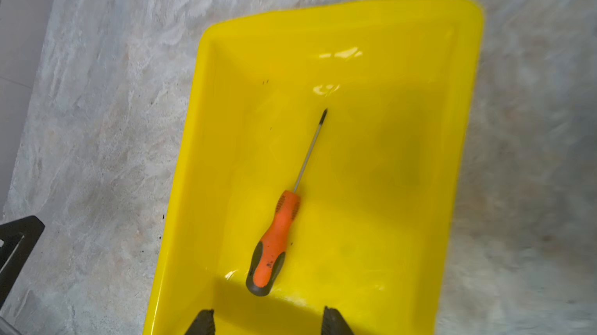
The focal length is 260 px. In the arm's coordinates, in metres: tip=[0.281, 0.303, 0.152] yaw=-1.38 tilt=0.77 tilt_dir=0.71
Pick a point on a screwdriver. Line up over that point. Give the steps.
Screwdriver: pixel (274, 243)
Spot straight below the gripper: (340, 260)
Error right in the image ≈ -0.050 m
Error up in the image ≈ 0.013 m
Image right, in the arm's axes = (cos(yaw), sin(yaw)) = (cos(-1.38), sin(-1.38)) = (0.190, -0.982)
Image up, in the arm's axes = (-sin(yaw), cos(yaw)) = (0.982, 0.190)
Move = error right × image right + error up × image up = -0.050 × (0.190, -0.982) + 0.013 × (0.982, 0.190) = (0.003, 0.052) m
Goal = tip + move = (0.281, 0.303) + (0.003, 0.052) = (0.284, 0.355) m
Distance to move = √(0.003² + 0.052²) = 0.052 m
Lined up before the move (within 0.02 m)? 0.052 ≥ 0.02, so no
